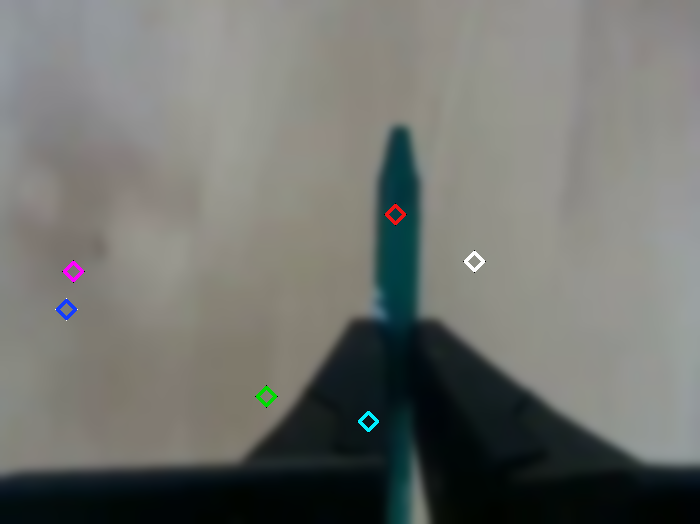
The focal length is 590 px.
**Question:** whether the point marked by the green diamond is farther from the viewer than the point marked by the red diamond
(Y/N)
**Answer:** Y

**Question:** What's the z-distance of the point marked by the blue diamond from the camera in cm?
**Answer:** 13.5cm

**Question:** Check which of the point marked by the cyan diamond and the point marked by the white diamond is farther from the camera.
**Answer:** the point marked by the white diamond

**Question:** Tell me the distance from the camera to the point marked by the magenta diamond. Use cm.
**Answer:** 13.5cm

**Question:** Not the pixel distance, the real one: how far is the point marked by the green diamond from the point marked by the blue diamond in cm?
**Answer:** 5.1cm

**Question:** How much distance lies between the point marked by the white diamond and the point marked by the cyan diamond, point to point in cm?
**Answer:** 9.3cm

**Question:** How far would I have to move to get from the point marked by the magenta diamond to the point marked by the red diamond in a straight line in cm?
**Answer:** 7.9cm

